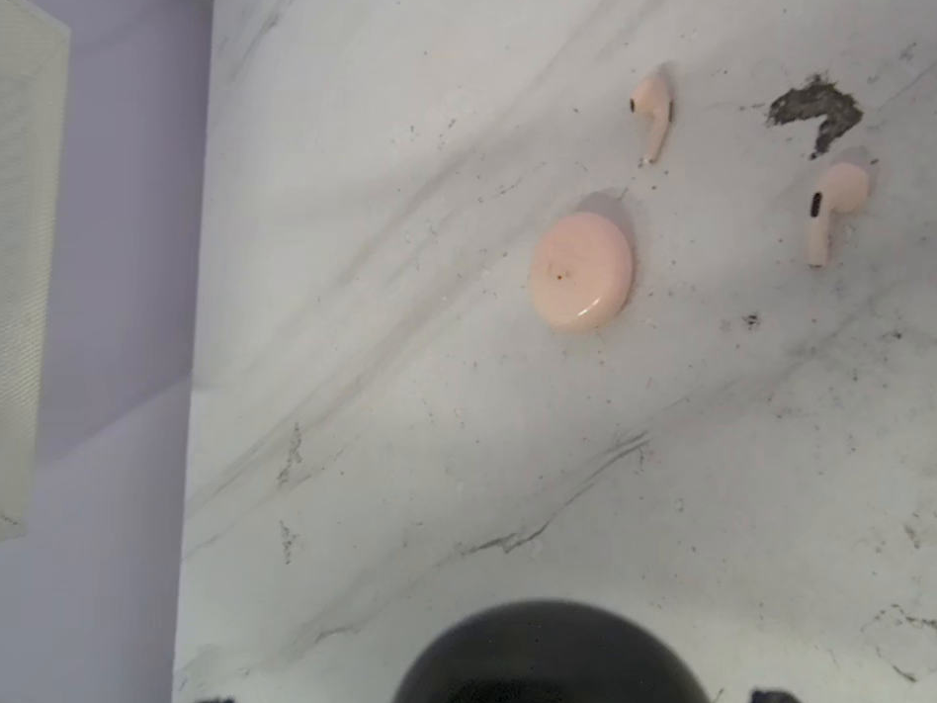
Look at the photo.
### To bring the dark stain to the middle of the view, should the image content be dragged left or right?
Left.

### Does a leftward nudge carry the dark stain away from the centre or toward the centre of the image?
Toward the centre.

